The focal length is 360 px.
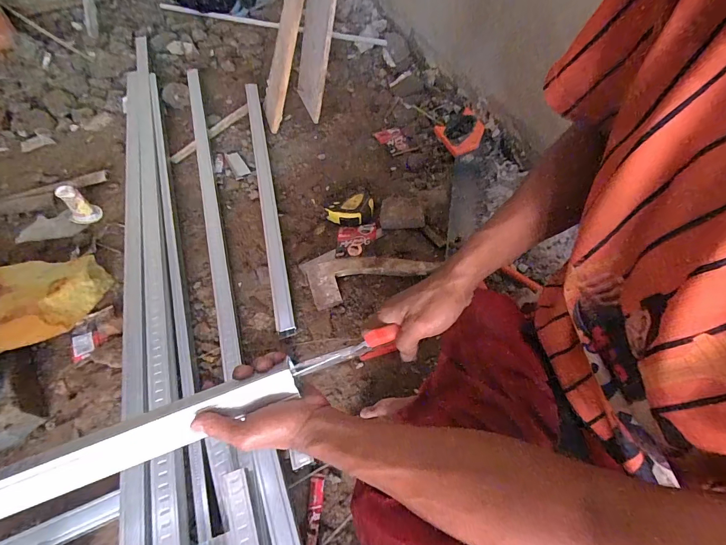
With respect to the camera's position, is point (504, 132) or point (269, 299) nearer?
point (269, 299)

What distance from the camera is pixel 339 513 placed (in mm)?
569

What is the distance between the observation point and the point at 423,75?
1122 millimetres

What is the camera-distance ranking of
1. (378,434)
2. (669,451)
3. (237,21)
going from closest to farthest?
(669,451), (378,434), (237,21)

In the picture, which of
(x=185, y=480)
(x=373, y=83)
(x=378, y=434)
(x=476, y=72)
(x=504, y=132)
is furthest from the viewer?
(x=373, y=83)

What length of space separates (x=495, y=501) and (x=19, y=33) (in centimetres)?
199.5

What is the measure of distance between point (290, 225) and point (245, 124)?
1.343 feet

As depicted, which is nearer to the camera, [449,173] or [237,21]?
[449,173]

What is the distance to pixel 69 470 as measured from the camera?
1.097 feet

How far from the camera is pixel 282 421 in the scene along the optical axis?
0.33m

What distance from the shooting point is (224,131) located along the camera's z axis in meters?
1.07

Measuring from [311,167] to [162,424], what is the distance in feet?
2.53

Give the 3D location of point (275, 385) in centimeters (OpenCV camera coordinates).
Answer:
(-8.8, 11.4, 36.4)

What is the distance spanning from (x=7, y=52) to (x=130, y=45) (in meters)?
0.41

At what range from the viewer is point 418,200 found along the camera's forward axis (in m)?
0.86

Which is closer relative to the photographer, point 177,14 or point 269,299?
point 269,299

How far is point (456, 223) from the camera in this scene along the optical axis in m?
0.81

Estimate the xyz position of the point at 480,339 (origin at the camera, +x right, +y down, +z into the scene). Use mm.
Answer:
(130, 74, 399)

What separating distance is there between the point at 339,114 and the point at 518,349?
94.9 centimetres

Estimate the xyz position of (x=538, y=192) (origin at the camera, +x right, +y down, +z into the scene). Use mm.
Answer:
(173, -79, 355)

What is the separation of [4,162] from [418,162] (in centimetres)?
121.1

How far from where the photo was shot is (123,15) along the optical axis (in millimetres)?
1438

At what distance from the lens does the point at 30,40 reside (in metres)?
1.34
